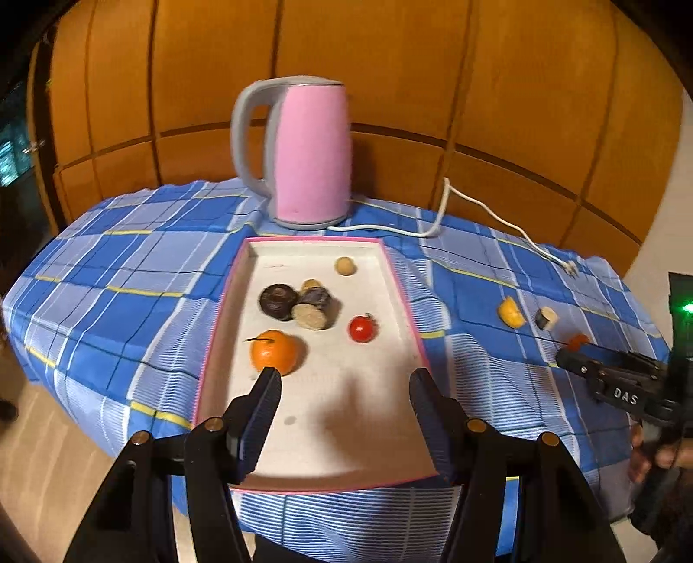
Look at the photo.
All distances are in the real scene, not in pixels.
The distance of the spot at (400, 416) from the spot at (464, 425) is about 145 mm.
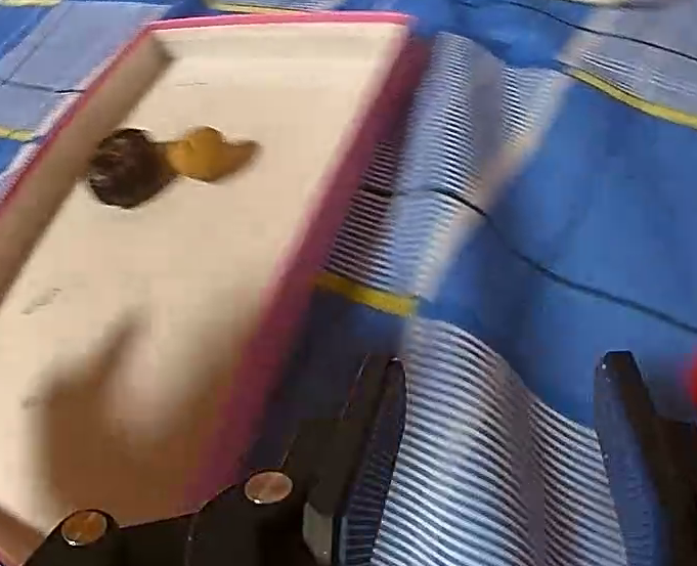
The distance of the spot at (383, 421) from the spot at (12, 31) is about 608 mm.
